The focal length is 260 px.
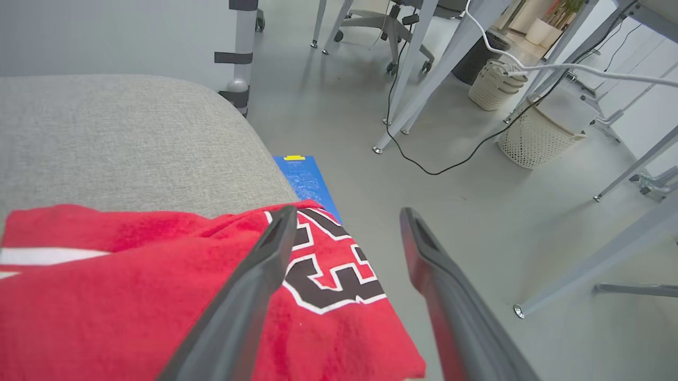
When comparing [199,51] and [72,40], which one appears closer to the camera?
[72,40]

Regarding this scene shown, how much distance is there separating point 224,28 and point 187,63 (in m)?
0.088

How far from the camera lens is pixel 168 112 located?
0.262m

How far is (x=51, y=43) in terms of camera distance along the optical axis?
1.043 feet

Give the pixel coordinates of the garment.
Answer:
(105,296)

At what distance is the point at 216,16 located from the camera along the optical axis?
1.324ft

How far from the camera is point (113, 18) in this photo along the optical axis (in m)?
0.338

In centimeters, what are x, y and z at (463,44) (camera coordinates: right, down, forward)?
(32.9, -38.2, 67.2)

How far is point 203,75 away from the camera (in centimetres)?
47.2

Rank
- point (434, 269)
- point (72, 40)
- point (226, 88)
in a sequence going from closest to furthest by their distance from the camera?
point (434, 269), point (72, 40), point (226, 88)

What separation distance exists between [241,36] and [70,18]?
0.228 m

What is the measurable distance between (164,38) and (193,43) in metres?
0.041

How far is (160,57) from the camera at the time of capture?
0.409 meters

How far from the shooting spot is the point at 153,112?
0.253m

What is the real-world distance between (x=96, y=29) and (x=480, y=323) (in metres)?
0.519

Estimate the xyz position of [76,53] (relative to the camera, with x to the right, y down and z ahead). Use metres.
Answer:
(-0.363, -0.191, 0.343)

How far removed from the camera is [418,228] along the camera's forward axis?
9.3cm
